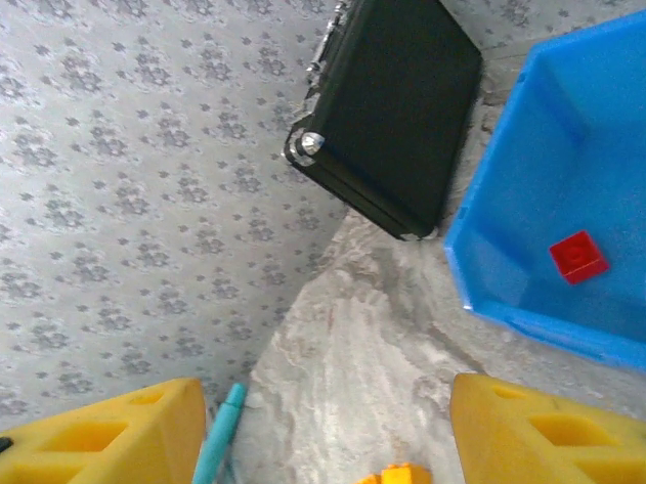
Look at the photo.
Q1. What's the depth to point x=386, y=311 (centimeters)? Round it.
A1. 50 centimeters or so.

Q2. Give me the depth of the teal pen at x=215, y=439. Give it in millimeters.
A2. Looks like 604 millimeters.

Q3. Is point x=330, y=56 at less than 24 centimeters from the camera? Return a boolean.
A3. False

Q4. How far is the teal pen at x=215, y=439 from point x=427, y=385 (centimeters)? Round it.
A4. Around 37 centimeters, point to point.

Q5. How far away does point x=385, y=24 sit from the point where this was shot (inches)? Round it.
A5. 18 inches from the camera.

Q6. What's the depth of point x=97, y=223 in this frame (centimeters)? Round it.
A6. It's about 56 centimeters away.

